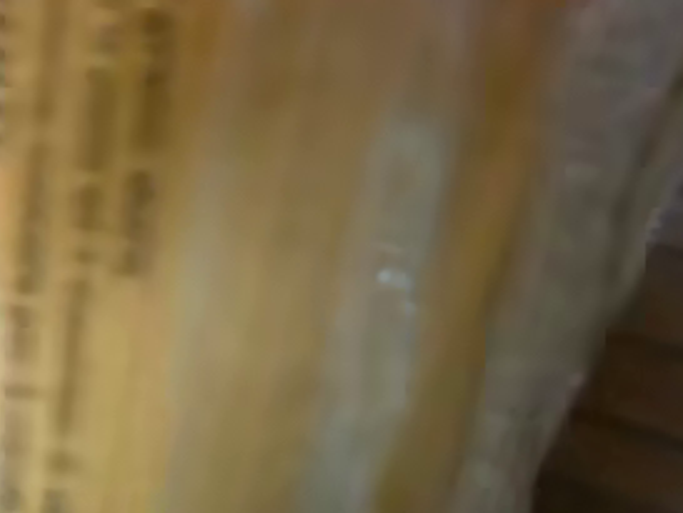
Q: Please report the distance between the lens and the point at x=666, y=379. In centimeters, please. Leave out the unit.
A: 9
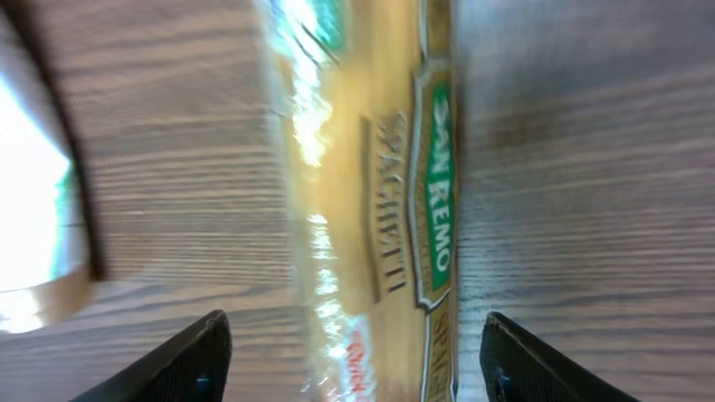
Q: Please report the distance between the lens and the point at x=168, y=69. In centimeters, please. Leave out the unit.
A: 17
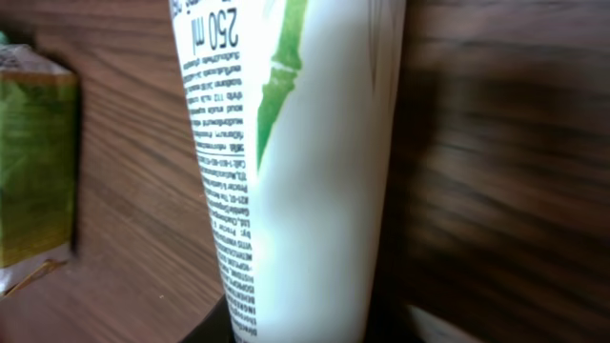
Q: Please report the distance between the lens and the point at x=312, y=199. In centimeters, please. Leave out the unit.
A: 6
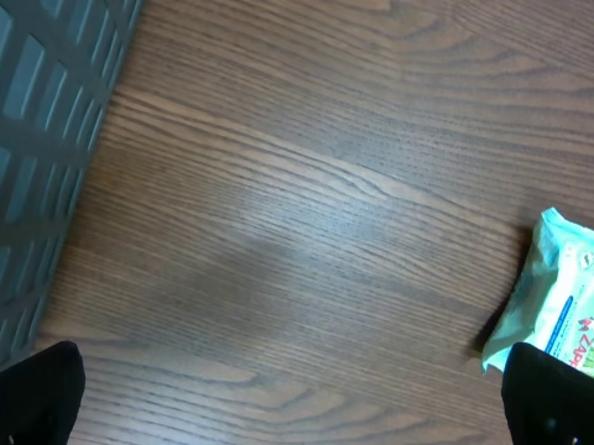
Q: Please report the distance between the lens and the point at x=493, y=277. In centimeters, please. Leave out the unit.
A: 31
